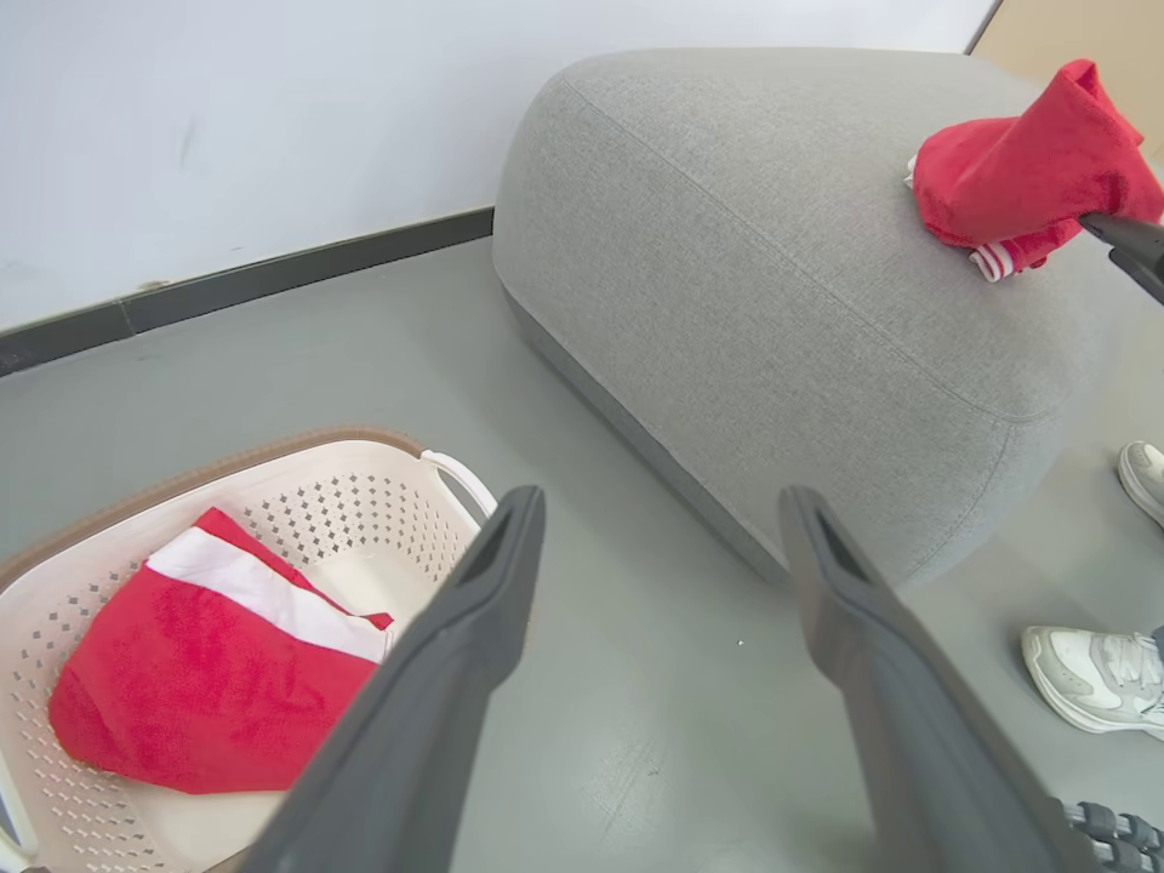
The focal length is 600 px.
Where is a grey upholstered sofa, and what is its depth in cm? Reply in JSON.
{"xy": [749, 279], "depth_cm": 45.4}
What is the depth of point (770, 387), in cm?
46.6
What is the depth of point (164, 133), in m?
0.52
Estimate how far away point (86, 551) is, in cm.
35.1
